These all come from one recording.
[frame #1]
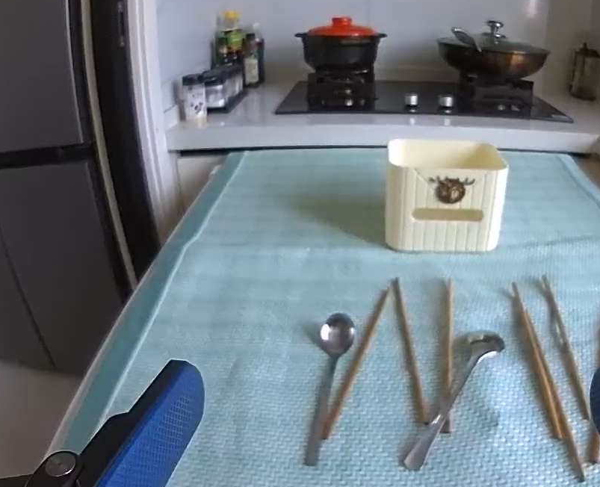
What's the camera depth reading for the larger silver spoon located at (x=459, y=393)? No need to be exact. ~40 centimeters.
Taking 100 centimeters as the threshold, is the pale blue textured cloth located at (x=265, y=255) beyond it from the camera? Nope.
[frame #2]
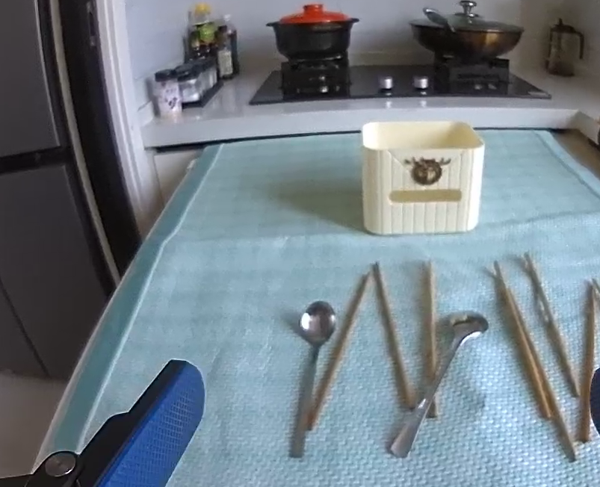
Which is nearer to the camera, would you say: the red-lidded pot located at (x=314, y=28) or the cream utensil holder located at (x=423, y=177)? The cream utensil holder.
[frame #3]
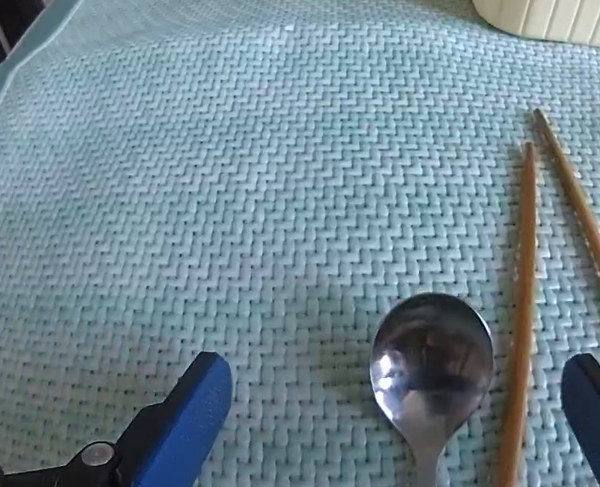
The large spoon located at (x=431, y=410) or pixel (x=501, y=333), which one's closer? The large spoon located at (x=431, y=410).
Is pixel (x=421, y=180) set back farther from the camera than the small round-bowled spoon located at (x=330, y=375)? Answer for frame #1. Yep.
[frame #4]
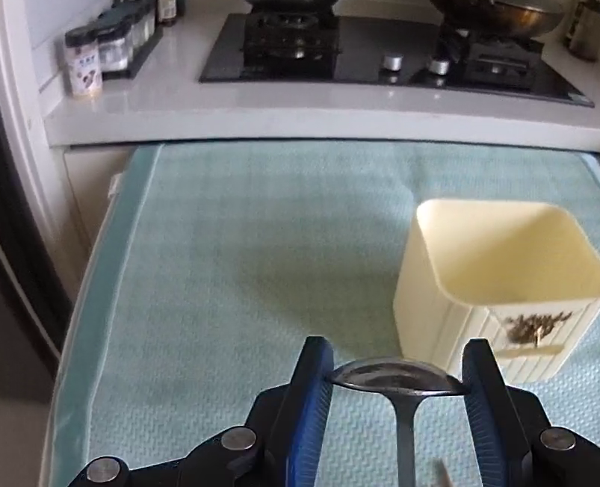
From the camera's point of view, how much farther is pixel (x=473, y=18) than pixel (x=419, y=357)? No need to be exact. ~40 centimeters.
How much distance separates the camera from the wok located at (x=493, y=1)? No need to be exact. ~70 centimeters.
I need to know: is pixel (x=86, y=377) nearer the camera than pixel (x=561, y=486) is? Nope.
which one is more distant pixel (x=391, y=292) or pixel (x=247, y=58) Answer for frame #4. Pixel (x=247, y=58).
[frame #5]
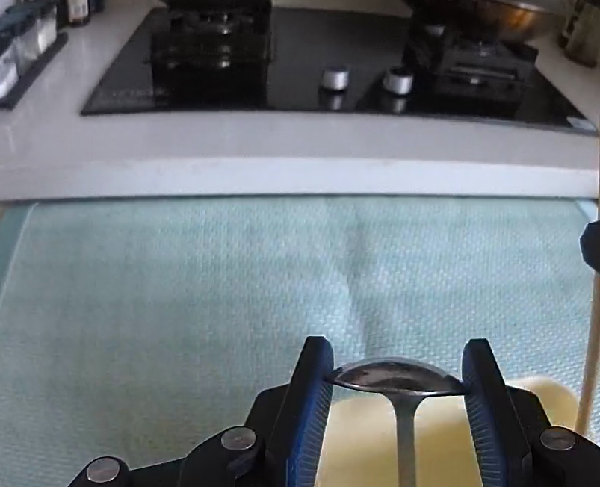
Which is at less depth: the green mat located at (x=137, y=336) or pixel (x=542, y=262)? The green mat located at (x=137, y=336).
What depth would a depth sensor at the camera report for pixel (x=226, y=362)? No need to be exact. ~38 centimeters.
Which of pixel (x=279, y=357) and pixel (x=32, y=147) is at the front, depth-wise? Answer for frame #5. Pixel (x=279, y=357).
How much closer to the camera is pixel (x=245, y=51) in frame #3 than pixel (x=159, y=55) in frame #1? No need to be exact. 75 centimeters.
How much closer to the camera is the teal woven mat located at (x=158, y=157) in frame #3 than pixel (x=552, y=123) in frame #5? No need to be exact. 41 centimeters.
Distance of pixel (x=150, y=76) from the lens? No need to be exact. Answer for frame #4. ~75 centimeters.
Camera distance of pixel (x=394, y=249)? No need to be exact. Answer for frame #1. ~64 centimeters.
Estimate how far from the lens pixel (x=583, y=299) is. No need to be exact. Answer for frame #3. ~14 centimeters.
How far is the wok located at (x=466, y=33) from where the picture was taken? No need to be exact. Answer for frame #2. ~102 centimeters.
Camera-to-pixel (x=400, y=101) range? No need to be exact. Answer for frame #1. ~117 centimeters.
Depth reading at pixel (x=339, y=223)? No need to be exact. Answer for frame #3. ~17 centimeters.
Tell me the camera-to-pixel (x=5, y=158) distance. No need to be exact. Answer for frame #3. ~21 centimeters.
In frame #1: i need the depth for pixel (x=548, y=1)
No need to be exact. ~125 centimeters.
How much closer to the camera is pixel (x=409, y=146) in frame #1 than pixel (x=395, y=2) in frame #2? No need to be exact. 68 centimeters.
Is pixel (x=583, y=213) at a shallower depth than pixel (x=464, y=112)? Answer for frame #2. Yep.
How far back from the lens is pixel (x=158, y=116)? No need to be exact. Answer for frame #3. ~21 centimeters.
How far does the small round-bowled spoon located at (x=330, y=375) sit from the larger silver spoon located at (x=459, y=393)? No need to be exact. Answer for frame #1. ~13 centimeters.
